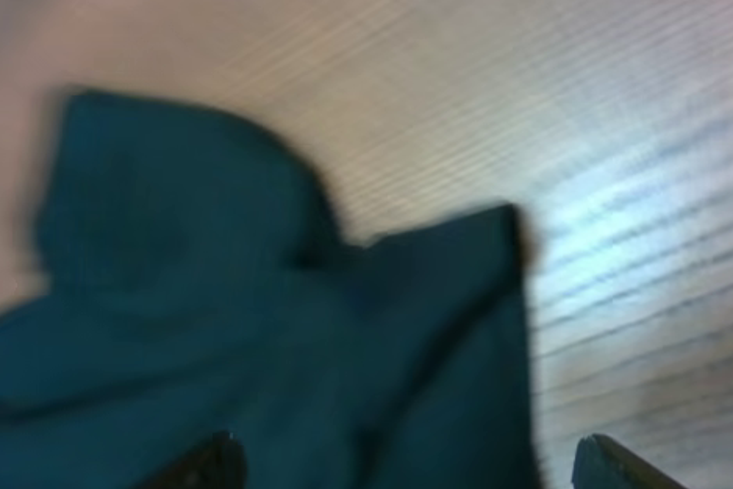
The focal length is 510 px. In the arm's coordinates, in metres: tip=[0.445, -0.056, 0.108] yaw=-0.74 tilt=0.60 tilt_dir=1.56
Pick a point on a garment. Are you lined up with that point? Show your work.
Garment: at (216, 322)
Spot straight below the gripper: (530, 366)
Gap right in the picture ~ -0.164 m
Gap up in the picture ~ 0.010 m
Picture right, in the arm's axes = (cos(yaw), sin(yaw)) = (cos(-0.74), sin(-0.74)) = (0.738, -0.674)
Picture up, in the arm's axes = (-sin(yaw), cos(yaw)) = (0.674, 0.738)
Move = gap right * picture right + gap up * picture up = -0.164 * (0.738, -0.674) + 0.010 * (0.674, 0.738) = (-0.114, 0.118) m
Target = tip + move = (0.445, -0.056) + (-0.114, 0.118) = (0.331, 0.062) m
Length of the move = sqrt((-0.114)**2 + 0.118**2) = 0.164 m
Lined up (within 0.02 m)? 0.164 >= 0.02, so no
